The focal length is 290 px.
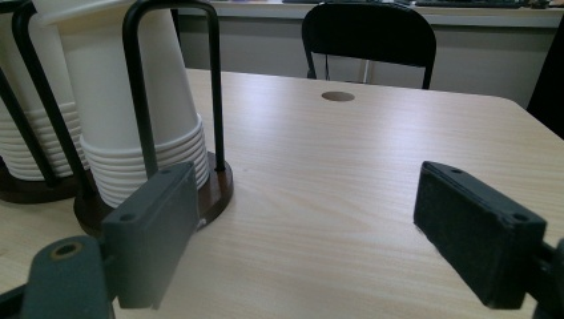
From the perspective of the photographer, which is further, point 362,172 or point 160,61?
point 362,172

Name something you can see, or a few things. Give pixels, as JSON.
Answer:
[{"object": "black wire holder", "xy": [214, 85]}]

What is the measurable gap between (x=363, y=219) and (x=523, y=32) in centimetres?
148.3

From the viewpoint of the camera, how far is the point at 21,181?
0.695 ft

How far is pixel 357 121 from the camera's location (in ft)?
1.13

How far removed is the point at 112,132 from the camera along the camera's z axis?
0.16 metres

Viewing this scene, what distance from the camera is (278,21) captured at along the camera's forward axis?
1445 mm

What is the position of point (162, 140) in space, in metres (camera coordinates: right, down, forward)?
(-0.069, -0.012, 0.168)

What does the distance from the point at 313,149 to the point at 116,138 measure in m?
0.17

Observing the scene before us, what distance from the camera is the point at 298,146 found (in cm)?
28.9

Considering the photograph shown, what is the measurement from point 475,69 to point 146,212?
1592mm

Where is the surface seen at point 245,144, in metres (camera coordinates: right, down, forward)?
(-0.036, -0.016, 0.291)

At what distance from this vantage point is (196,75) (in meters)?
0.53

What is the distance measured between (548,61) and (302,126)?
3.748ft

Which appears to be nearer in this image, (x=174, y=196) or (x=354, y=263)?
(x=174, y=196)

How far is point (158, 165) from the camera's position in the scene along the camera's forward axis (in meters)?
0.17

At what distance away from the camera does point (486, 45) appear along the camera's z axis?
4.088 feet
